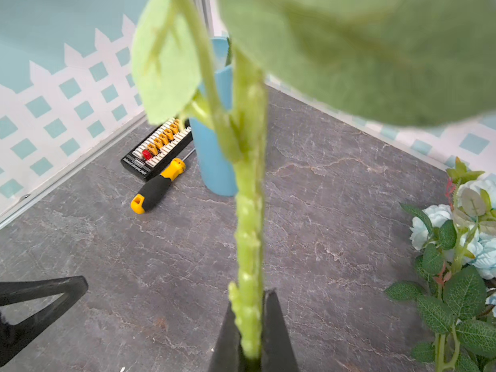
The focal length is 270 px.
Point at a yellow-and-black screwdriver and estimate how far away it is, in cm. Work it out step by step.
Pixel: (152, 192)
Edges: (136, 212), (179, 158)
Span in pixels = sqrt((179 - 136)**2 + (212 - 158)**2) = 69 px
Physical span ~ 10.8 cm
Depth = focal length * physical span / span in pixels = 270 * 10.8 / 69 = 42.3 cm
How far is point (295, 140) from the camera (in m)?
0.511
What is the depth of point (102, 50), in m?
0.516
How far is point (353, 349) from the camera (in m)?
0.320
